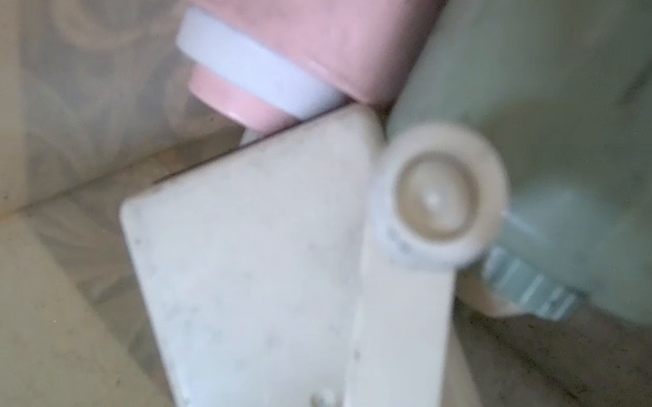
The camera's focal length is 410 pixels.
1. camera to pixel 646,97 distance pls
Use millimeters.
47 millimeters
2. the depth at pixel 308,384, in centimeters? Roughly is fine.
7 centimeters
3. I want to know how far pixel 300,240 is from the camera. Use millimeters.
69 millimeters
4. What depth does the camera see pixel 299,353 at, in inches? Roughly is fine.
3 inches
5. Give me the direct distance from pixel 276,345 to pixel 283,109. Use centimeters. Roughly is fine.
4 centimeters
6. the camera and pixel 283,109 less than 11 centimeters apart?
yes
